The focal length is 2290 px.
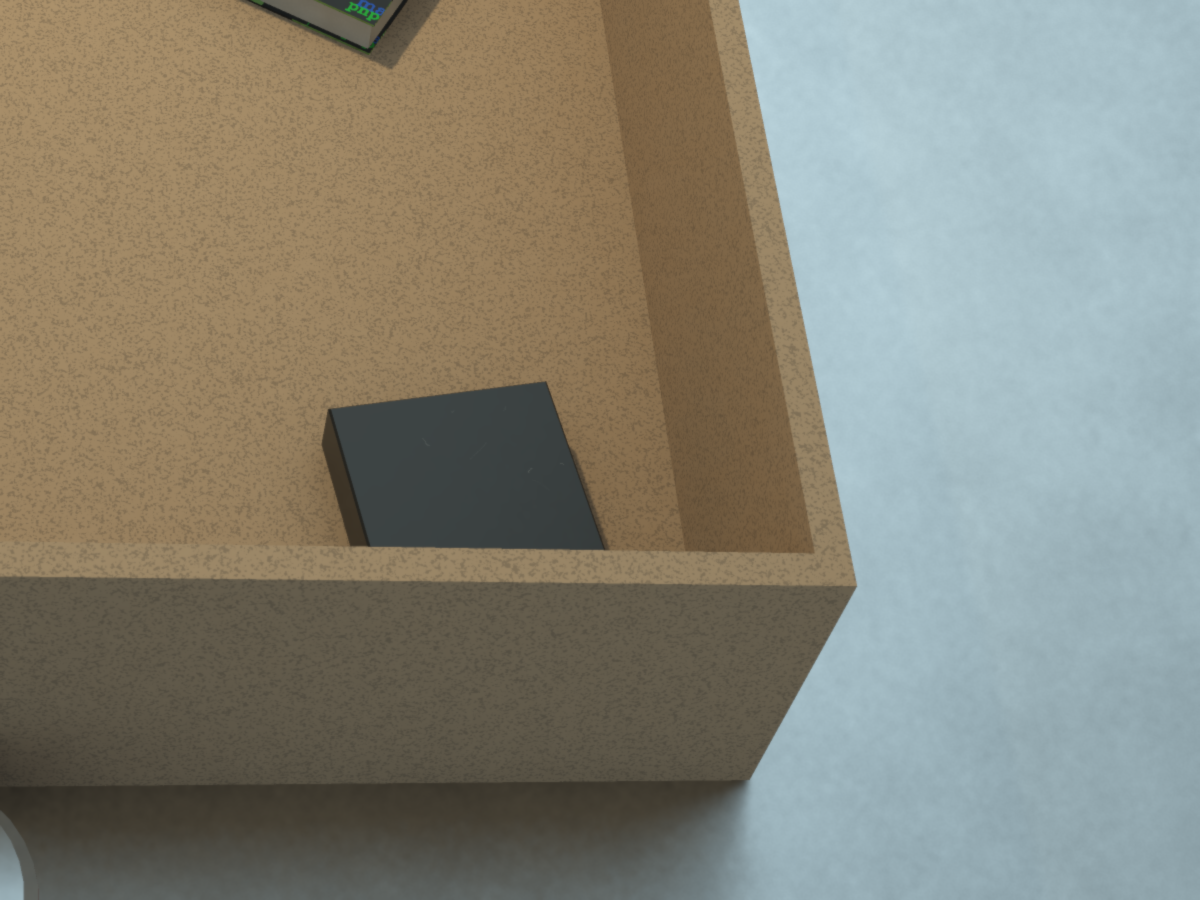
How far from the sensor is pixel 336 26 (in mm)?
885

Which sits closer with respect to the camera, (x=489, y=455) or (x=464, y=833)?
(x=464, y=833)

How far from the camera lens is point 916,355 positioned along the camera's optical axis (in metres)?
0.859

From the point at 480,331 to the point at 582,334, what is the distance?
38mm

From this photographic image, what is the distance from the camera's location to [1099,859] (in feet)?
2.459

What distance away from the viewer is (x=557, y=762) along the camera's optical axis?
0.714 meters

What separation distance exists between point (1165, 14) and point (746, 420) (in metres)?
0.395

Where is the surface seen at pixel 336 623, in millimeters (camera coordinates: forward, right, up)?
(630, -72, -48)

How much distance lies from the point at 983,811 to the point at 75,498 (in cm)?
31.4

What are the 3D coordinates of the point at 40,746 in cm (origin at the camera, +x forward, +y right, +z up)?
(66.9, -16.3, -8.7)

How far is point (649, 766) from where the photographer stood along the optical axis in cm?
72.4

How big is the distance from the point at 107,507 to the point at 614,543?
16.9 centimetres

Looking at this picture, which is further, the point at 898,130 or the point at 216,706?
the point at 898,130

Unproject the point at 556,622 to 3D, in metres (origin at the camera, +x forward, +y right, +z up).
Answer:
(0.642, -0.012, -0.048)

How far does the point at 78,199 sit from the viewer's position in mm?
817

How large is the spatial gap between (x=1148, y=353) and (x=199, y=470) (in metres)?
0.369

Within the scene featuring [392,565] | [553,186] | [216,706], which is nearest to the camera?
[392,565]

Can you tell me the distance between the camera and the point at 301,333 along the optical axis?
803 millimetres

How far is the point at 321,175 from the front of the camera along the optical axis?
2.779ft

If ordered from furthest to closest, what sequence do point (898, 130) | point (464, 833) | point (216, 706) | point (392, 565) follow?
point (898, 130)
point (464, 833)
point (216, 706)
point (392, 565)

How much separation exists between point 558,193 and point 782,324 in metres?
0.194

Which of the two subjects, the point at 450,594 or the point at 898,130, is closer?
the point at 450,594

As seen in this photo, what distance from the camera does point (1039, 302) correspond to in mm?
888
